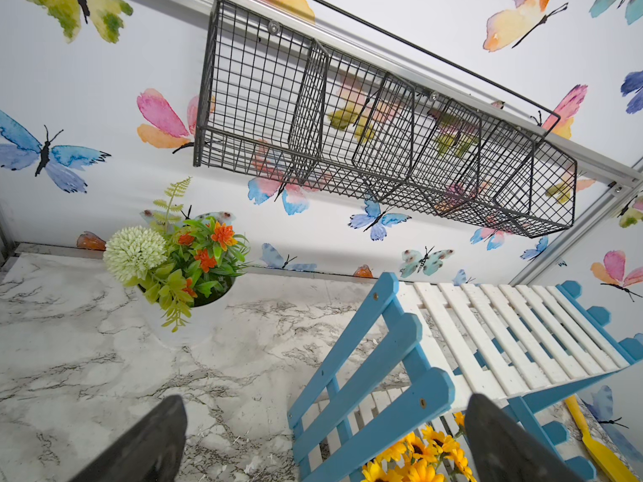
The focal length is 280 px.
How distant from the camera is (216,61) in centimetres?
35.0

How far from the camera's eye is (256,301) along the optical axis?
0.525 metres

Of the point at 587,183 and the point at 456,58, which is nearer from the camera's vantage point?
the point at 456,58

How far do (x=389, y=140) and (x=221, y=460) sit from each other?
0.492 m

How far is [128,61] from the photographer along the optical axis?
0.348 meters

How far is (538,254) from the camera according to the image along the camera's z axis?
2.710ft

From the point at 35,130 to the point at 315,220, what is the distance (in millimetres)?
429

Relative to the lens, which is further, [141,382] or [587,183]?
[587,183]

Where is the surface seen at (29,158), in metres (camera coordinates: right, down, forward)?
(-0.406, -0.107, 0.393)

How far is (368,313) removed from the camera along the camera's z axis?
0.251 metres

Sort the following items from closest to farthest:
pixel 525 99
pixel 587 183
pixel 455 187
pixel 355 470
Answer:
pixel 355 470 < pixel 525 99 < pixel 455 187 < pixel 587 183

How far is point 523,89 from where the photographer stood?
18.93 inches

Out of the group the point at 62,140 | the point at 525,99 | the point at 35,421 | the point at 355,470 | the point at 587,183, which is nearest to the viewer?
the point at 355,470

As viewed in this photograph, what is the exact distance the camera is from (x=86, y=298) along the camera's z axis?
42.2cm

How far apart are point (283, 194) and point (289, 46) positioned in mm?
224

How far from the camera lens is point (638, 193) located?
663 millimetres

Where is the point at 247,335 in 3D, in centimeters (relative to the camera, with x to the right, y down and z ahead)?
(-12.4, 14.9, 47.0)

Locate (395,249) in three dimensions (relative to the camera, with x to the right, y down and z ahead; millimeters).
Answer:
(180, 21, 683)

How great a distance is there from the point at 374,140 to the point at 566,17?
317 millimetres

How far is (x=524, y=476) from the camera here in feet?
0.211

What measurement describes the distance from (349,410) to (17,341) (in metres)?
0.424

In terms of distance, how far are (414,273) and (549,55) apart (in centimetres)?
48.6
